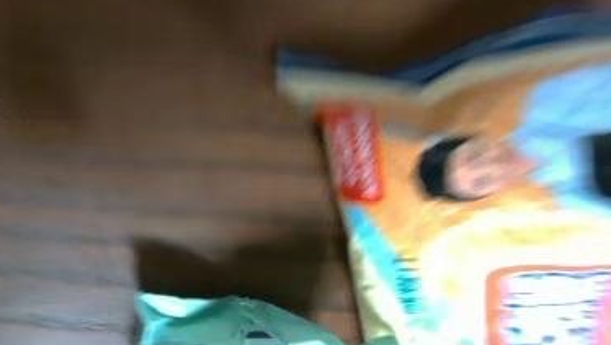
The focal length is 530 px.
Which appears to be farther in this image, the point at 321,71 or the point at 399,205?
the point at 321,71

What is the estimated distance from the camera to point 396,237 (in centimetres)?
14.5

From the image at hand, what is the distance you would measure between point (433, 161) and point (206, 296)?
80mm

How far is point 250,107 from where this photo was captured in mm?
161

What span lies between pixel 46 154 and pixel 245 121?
0.058 meters

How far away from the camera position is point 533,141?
0.454 ft

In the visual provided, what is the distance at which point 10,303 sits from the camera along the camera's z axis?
13.9 cm

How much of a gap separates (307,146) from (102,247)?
71 millimetres

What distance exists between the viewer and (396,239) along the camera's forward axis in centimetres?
14.6

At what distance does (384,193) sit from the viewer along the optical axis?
144mm

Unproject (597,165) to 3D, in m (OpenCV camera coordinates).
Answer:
(0.071, -0.001, 0.139)

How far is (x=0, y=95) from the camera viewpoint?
131mm

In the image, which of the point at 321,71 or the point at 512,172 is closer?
the point at 512,172

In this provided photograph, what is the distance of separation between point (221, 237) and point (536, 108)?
9.3 cm

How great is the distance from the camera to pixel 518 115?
0.139 metres

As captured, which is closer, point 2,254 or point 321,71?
point 2,254

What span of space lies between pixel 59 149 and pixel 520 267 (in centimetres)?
12.8

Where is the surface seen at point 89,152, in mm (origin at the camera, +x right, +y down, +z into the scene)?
(-61, -6, 143)

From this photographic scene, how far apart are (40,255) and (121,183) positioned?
1.20 inches

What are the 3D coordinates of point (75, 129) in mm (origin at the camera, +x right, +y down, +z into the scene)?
(-63, -12, 141)

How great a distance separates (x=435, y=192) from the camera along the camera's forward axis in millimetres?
140
